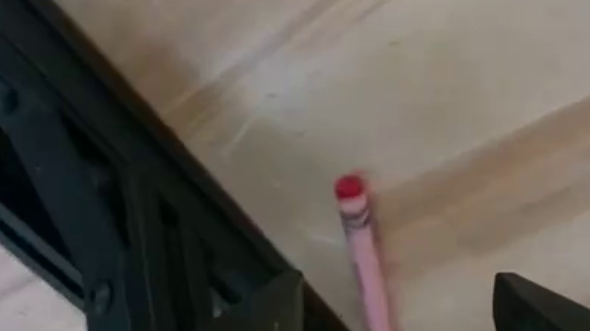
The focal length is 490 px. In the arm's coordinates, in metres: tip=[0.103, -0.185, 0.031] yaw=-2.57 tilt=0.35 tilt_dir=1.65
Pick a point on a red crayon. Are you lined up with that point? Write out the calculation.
Red crayon: pixel (367, 277)
Spot straight below the gripper: (414, 191)
Error right in the image ≈ -0.013 m
Error up in the image ≈ -0.035 m
Image right, in the arm's axes = (cos(yaw), sin(yaw)) = (cos(-2.57), sin(-2.57)) = (-0.841, -0.541)
Image up, in the arm's axes = (-sin(yaw), cos(yaw)) = (0.541, -0.841)
Move = error right * image right + error up * image up = -0.013 * (-0.841, -0.541) + (-0.035) * (0.541, -0.841) = (-0.008, 0.036) m
Target = tip + move = (0.103, -0.185) + (-0.008, 0.036) = (0.095, -0.149) m
Length of the move = sqrt((-0.008)^2 + 0.036^2) = 0.037 m
Lined up (within 0.02 m)? 0.037 >= 0.02, so no
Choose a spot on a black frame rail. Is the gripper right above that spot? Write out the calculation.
Black frame rail: pixel (98, 247)
Spot straight below the gripper: (414, 191)
Error right in the image ≈ -0.077 m
Error up in the image ≈ -0.001 m
Image right, in the arm's axes = (cos(yaw), sin(yaw)) = (cos(-2.57), sin(-2.57)) = (-0.841, -0.541)
Image up, in the arm's axes = (-sin(yaw), cos(yaw)) = (0.541, -0.841)
Move = error right * image right + error up * image up = -0.077 * (-0.841, -0.541) + (-0.001) * (0.541, -0.841) = (0.064, 0.042) m
Target = tip + move = (0.103, -0.185) + (0.064, 0.042) = (0.167, -0.143) m
Length of the move = sqrt(0.064^2 + 0.042^2) = 0.077 m
Lined up (within 0.02 m)? 0.077 >= 0.02, so no
